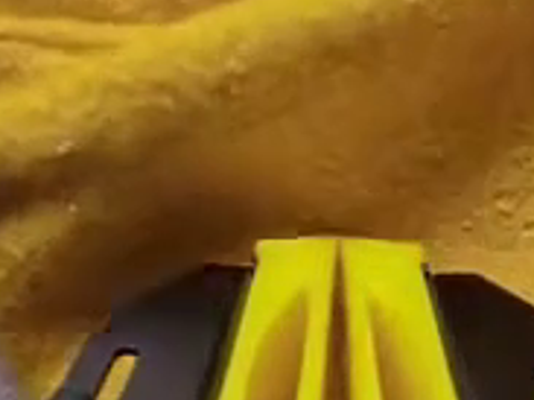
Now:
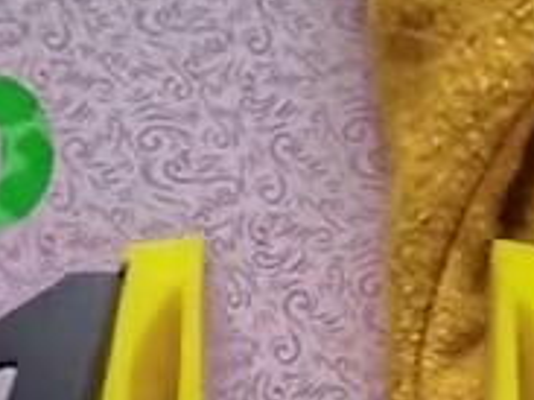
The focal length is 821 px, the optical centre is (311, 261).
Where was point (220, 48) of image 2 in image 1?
out of view
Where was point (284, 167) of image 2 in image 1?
out of view
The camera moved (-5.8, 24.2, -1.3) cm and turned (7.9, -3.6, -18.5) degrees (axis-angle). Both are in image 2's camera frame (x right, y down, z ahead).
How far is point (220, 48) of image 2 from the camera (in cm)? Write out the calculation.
Match in image 1: out of view, so can't triangulate
Depth: about 21.4 cm
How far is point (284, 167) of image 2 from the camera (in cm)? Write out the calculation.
Match in image 1: out of view, so can't triangulate
Depth: about 21.4 cm
